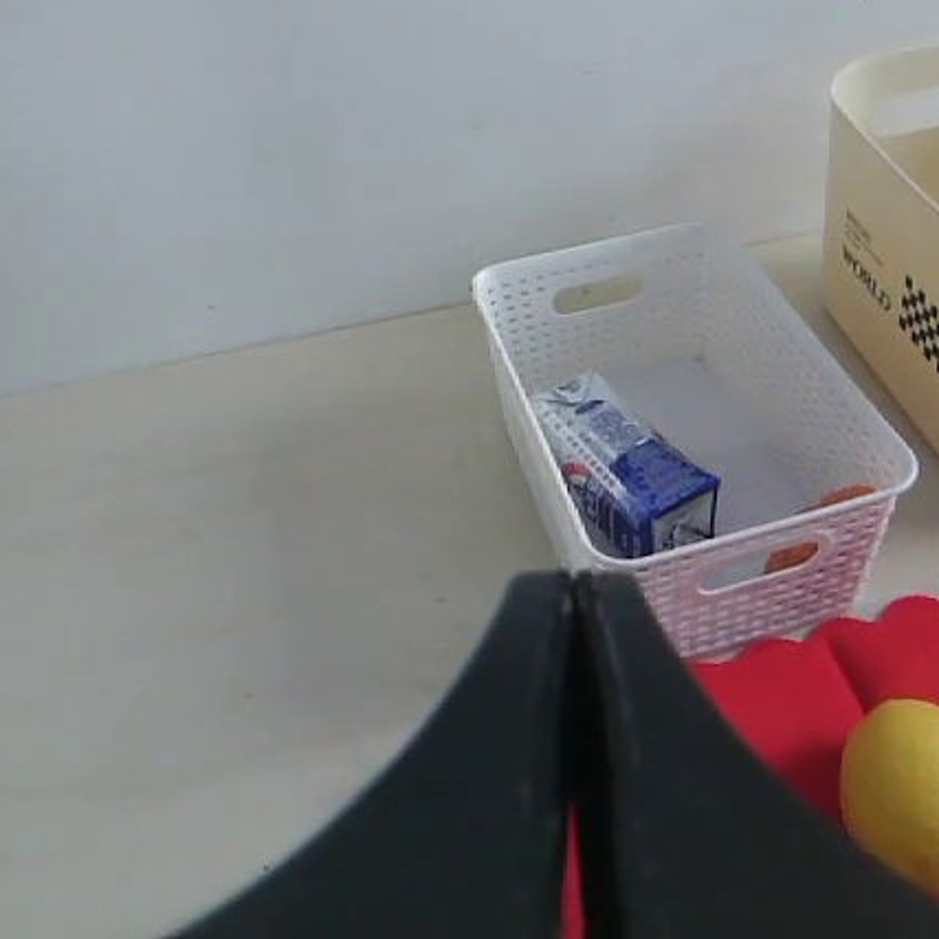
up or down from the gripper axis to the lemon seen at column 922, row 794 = down
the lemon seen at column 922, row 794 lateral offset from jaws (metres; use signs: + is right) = 0.120
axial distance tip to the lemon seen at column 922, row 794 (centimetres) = 19.9
